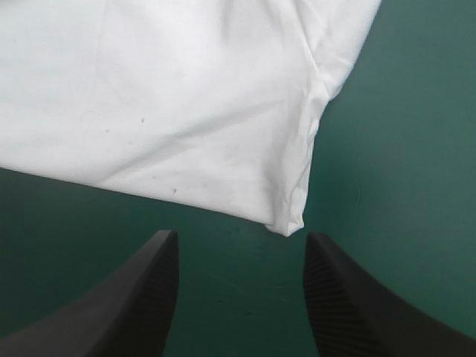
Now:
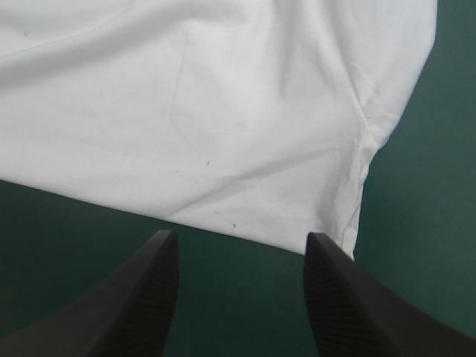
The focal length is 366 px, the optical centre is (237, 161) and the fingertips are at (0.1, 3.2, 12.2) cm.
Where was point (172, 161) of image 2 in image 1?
[100, 118]
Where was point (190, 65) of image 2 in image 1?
[117, 4]
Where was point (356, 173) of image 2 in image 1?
[305, 128]
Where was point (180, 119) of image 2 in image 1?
[108, 69]
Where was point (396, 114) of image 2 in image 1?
[349, 60]
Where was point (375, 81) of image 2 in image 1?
[328, 20]
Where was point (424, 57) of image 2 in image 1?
out of view
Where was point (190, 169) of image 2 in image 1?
[122, 127]
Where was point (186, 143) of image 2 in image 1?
[116, 98]
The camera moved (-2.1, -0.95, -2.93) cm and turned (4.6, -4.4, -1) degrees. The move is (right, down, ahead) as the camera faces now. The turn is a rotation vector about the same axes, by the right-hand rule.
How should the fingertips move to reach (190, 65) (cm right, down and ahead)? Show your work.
Match in image 1: (117, 4)
Lens distortion: small
Corrected for the turn = (117, 4) rotated by (-4.6, 4.4, 1) degrees = (153, 39)
Disparity in x = 153 - 190 = -37 px
Pixels from centre = 153 - 237 = -84 px
Depth = (focal length · move right - pixels from centre · move ahead) / disparity = (366 · (-2.1) - (-84) · (-2.93)) / (-37) = (-768.6 - 246.12) / (-37) = -1014.72 / (-37) = 27.4 cm
Right of the camera = (x - centre x) · depth / focal length = (190 - 237) · 27.4 / 366 = -3.5 cm
Down from the camera = (y - centre y) · depth / focal length = (65 - 161) · 27.4 / 366 = -7.2 cm
Offset = (right, down, depth) - fingertips = (-3.5, -7.2, 27.4) - (0.1, 3.2, 12.2) = (-3.6, -10.4, 15.2) cm
Would closing now pinch that exact spot? no
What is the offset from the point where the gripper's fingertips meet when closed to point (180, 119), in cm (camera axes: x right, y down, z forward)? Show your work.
Match in image 1: (108, 69)
Lens distortion: small
Corrected for the turn = (108, 69) rotated by (-4.6, 4.4, 1) degrees = (142, 100)
Disparity in x = 142 - 180 = -38 px
Pixels from centre = 142 - 237 = -95 px
Depth = (focal length · move right - pixels from centre · move ahead) / disparity = (366 · (-2.1) - (-95) · (-2.93)) / (-38) = (-768.6 - 278.35) / (-38) = -1046.95 / (-38) = 27.6 cm
Right of the camera = (x - centre x) · depth / focal length = (180 - 237) · 27.6 / 366 = -4.3 cm
Down from the camera = (y - centre y) · depth / focal length = (119 - 161) · 27.6 / 366 = -3.2 cm
Offset = (right, down, depth) - fingertips = (-4.3, -3.2, 27.6) - (0.1, 3.2, 12.2) = (-4.4, -6.4, 15.4) cm
Would closing now pinch that exact spot? no
